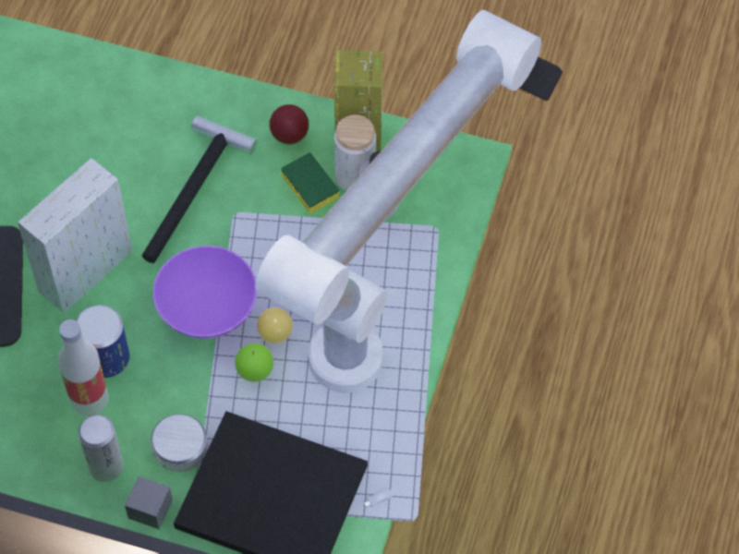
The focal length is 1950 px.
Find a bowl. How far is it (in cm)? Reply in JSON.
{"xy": [205, 292], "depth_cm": 310.8}
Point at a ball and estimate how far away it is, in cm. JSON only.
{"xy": [274, 325], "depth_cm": 302.3}
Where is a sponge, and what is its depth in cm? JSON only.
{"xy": [309, 183], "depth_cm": 318.9}
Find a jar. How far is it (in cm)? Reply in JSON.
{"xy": [352, 148], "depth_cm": 309.2}
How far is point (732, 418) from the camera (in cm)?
396.1
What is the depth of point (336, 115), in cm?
313.8
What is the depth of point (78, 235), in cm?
297.6
